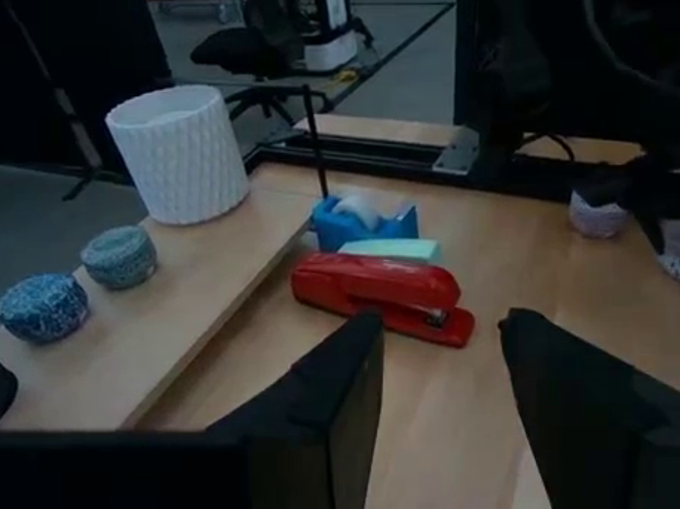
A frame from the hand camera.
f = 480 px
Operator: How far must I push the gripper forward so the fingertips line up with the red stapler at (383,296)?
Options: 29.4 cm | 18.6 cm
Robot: 29.4 cm
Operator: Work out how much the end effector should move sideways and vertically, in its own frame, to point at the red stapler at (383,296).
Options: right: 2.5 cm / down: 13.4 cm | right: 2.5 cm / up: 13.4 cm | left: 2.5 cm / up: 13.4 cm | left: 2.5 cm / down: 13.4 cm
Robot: left: 2.5 cm / down: 13.4 cm
